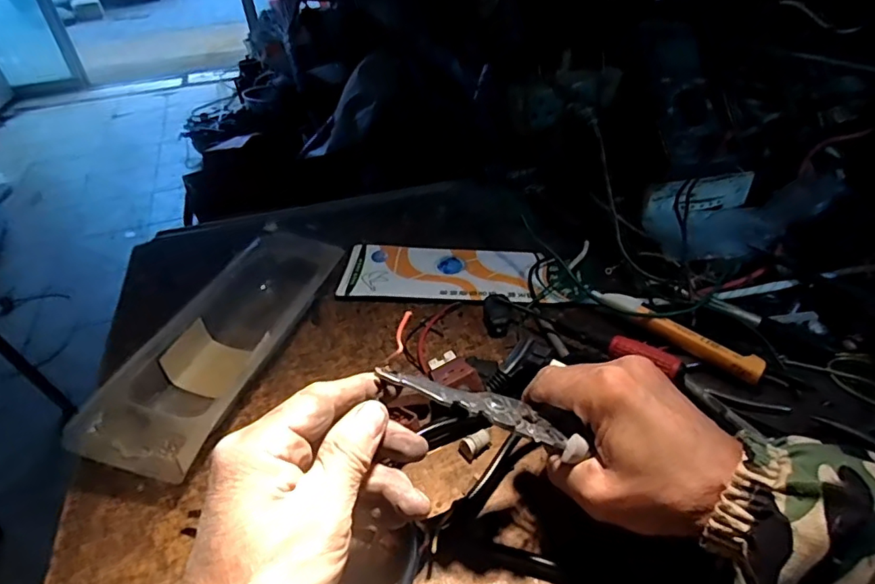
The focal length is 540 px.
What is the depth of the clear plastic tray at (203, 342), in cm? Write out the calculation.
Edges: (288, 232), (114, 468)
Actual span ≈ 24.2 cm
Span in the image = √((288 - 114)² + (468 - 232)²) = 293 px
Distance = focal length × actual span / span in the image = 540 × 24.2 / 293 = 44.6 cm
